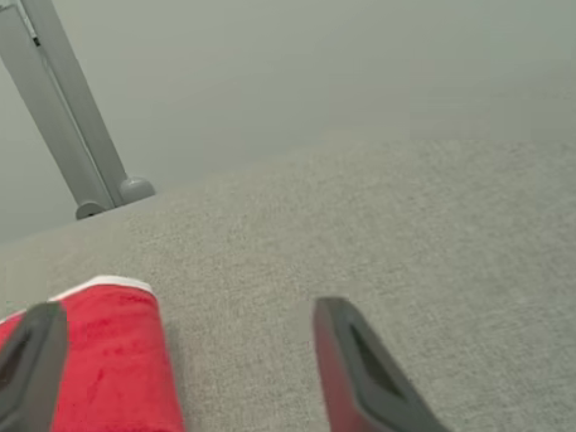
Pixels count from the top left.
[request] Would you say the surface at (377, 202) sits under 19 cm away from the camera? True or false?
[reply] false
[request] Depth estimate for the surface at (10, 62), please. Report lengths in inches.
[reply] Approximately 25.1 in.
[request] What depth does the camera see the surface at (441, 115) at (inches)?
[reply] It's 16.0 in away.
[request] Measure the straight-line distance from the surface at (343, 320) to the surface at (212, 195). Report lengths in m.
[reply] About 0.294 m, straight-line.
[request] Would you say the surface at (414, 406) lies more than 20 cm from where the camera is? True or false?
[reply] false
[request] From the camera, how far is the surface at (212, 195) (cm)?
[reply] Looks like 39.0 cm.
